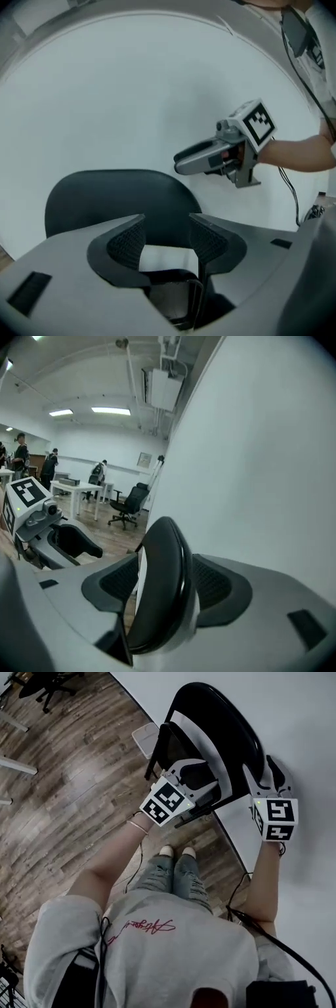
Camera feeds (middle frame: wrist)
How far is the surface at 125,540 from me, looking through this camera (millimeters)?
About 1739 mm
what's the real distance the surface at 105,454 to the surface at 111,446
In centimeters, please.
About 44.2 cm
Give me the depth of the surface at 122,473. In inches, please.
About 150.4 in
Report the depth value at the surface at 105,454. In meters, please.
About 3.525 m
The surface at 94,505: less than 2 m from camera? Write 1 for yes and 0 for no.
0
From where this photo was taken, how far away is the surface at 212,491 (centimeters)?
About 20.7 cm
